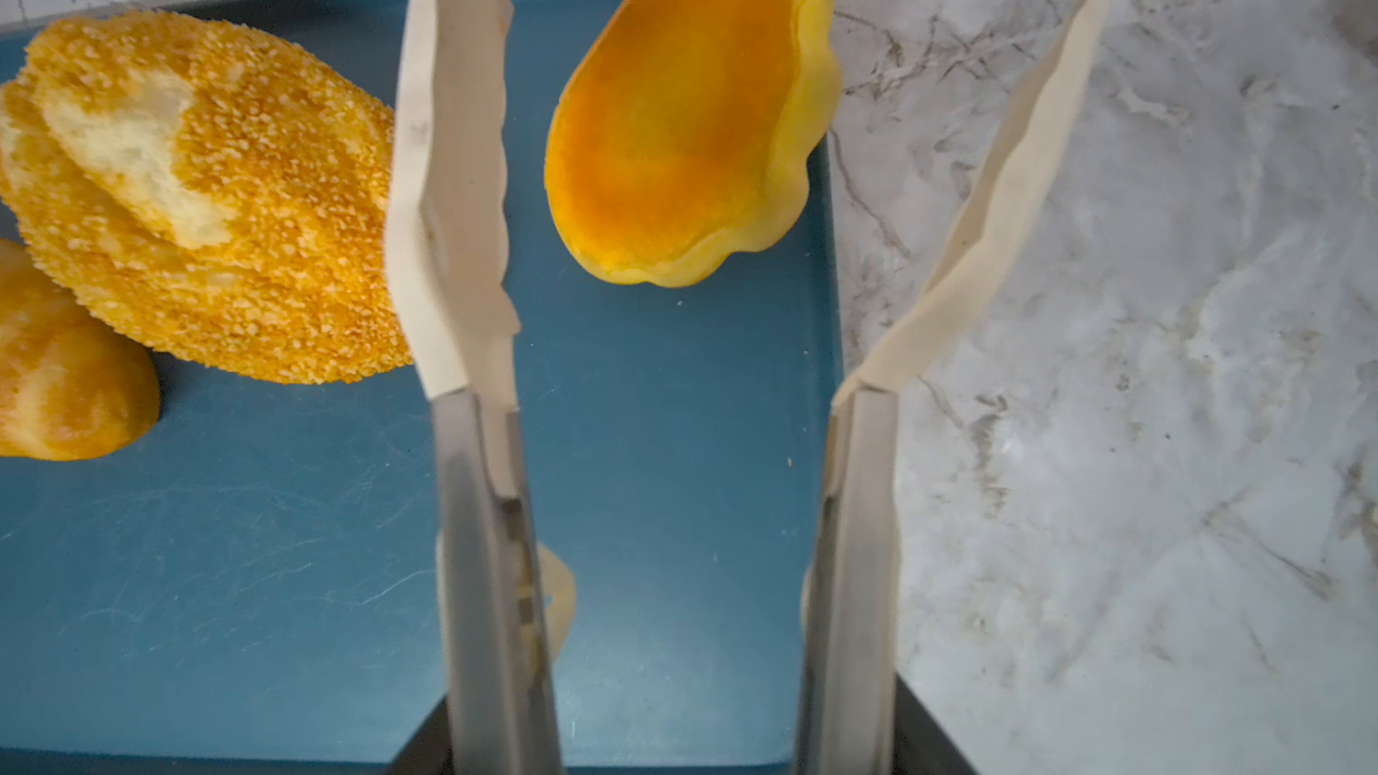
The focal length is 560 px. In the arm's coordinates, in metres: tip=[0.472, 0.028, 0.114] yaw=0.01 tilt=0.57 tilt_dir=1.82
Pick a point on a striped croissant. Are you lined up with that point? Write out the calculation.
Striped croissant: at (23, 380)
Going straight down, the gripper lands at: (713, 536)
Error right in the image ≈ -0.215 m
Error up in the image ≈ 0.049 m
Image right, in the arm's axes = (cos(yaw), sin(yaw)) = (cos(0.01), sin(0.01)) = (1.000, 0.010)
Image up, in the arm's axes = (-sin(yaw), cos(yaw)) = (-0.010, 1.000)
Move = error right × image right + error up × image up = -0.215 × (1.000, 0.010) + 0.049 × (-0.010, 1.000) = (-0.215, 0.047) m
Goal = tip + move = (0.472, 0.028) + (-0.215, 0.047) = (0.257, 0.075) m
Length of the move = √((-0.215)² + 0.047²) = 0.220 m
Lined up (within 0.02 m)? 0.220 ≥ 0.02, so no
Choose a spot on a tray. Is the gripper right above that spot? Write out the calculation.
Tray: at (171, 610)
Going straight down, the gripper lands at: (713, 536)
Error right in the image ≈ -0.199 m
Error up in the image ≈ -0.029 m
Image right, in the arm's axes = (cos(yaw), sin(yaw)) = (cos(0.01), sin(0.01)) = (1.000, 0.010)
Image up, in the arm's axes = (-sin(yaw), cos(yaw)) = (-0.010, 1.000)
Move = error right × image right + error up × image up = -0.199 × (1.000, 0.010) + (-0.029) × (-0.010, 1.000) = (-0.199, -0.031) m
Goal = tip + move = (0.472, 0.028) + (-0.199, -0.031) = (0.273, -0.003) m
Length of the move = √((-0.199)² + (-0.031)²) = 0.201 m
Lined up (within 0.02 m)? 0.201 ≥ 0.02, so no
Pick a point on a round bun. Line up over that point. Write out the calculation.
Round bun: at (188, 157)
Going straight down, the gripper lands at: (713, 536)
Error right in the image ≈ -0.132 m
Error up in the image ≈ 0.102 m
Image right, in the arm's axes = (cos(yaw), sin(yaw)) = (cos(0.01), sin(0.01)) = (1.000, 0.010)
Image up, in the arm's axes = (-sin(yaw), cos(yaw)) = (-0.010, 1.000)
Move = error right × image right + error up × image up = -0.132 × (1.000, 0.010) + 0.102 × (-0.010, 1.000) = (-0.133, 0.101) m
Goal = tip + move = (0.472, 0.028) + (-0.133, 0.101) = (0.339, 0.129) m
Length of the move = √((-0.133)² + 0.101²) = 0.167 m
Lined up before moving (within 0.02 m)? 0.167 ≥ 0.02, so no
